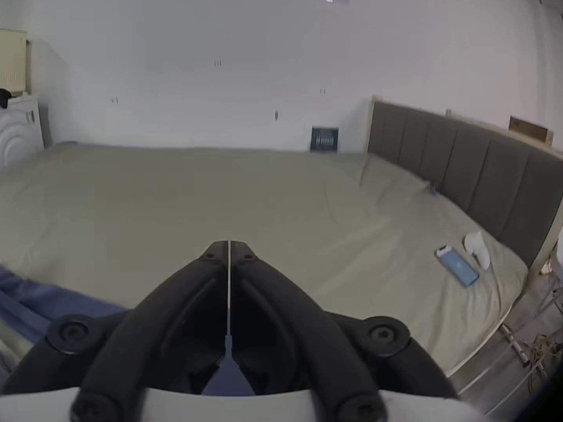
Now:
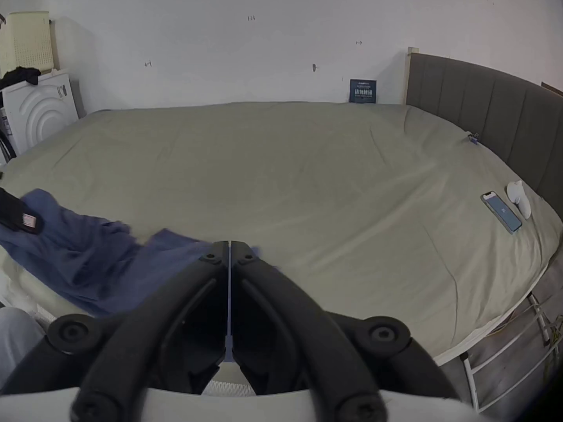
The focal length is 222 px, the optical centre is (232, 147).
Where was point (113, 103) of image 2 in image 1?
[79, 135]
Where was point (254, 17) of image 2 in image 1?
[222, 62]
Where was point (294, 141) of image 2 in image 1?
[246, 197]
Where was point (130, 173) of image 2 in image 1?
[84, 219]
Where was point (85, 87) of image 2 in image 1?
[54, 114]
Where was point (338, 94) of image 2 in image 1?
[299, 142]
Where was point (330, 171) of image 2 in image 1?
[276, 232]
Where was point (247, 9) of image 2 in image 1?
[215, 54]
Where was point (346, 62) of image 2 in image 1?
[308, 109]
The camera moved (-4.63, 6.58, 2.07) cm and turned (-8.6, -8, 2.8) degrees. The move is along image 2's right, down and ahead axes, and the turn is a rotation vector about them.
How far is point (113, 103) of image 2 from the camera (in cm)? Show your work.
Match in image 1: (79, 135)
Lens distortion: too large to triangulate
Depth ≈ 138.1 cm
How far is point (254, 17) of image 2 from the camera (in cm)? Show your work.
Match in image 1: (222, 62)
Lens distortion: too large to triangulate
Depth ≈ 106.5 cm
